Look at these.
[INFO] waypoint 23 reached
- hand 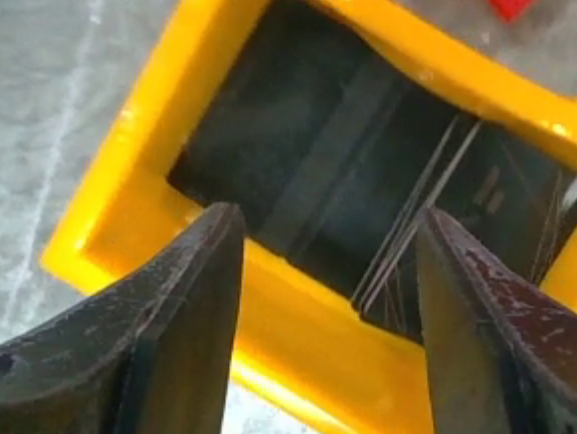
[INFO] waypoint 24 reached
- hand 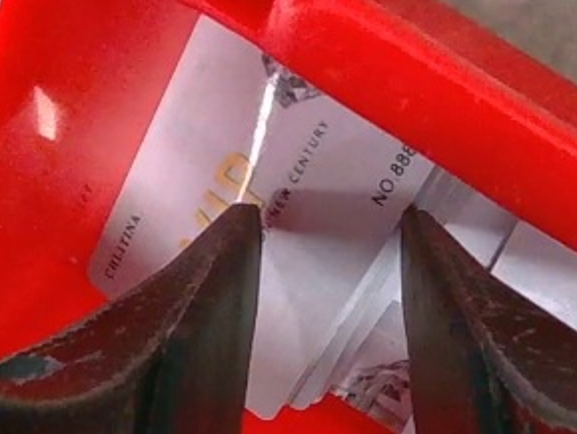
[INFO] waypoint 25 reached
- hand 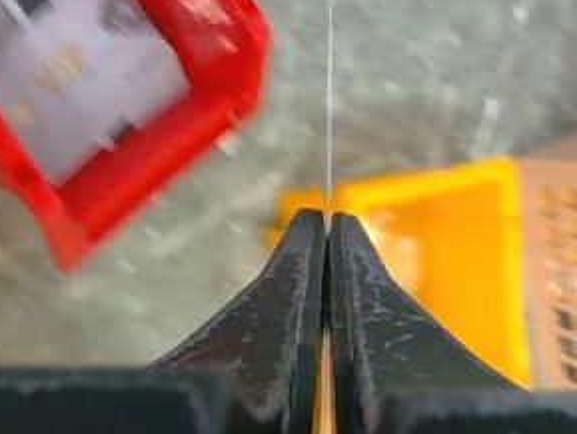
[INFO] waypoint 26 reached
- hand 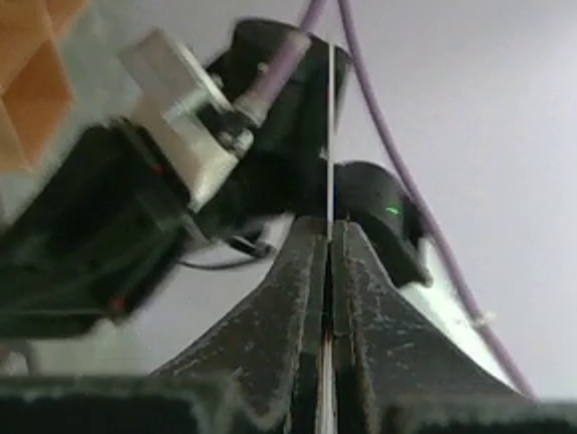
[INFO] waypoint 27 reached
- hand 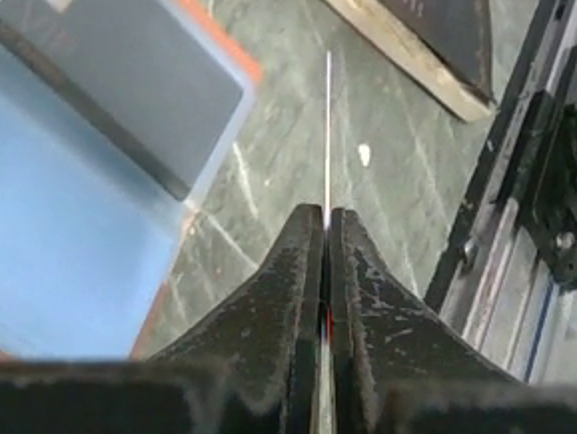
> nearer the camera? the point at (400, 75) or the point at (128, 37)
The point at (128, 37).
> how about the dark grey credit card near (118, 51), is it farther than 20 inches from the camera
Nope.
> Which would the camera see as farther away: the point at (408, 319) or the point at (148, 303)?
The point at (148, 303).
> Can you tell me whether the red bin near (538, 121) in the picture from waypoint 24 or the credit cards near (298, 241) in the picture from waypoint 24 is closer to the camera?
The red bin.
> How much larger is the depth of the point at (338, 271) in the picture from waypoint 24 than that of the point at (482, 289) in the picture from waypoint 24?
2.2 inches.
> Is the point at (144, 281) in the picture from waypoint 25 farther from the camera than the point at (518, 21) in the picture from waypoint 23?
Yep.
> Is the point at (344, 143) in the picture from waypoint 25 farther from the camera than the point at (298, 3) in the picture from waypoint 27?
Yep.
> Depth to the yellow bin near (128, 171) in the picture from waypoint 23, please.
9.2 inches.
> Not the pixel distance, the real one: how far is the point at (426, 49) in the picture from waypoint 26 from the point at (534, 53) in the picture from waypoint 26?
4.7 inches.
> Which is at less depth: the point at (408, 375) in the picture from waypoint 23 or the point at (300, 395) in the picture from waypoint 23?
The point at (300, 395) in the picture from waypoint 23.
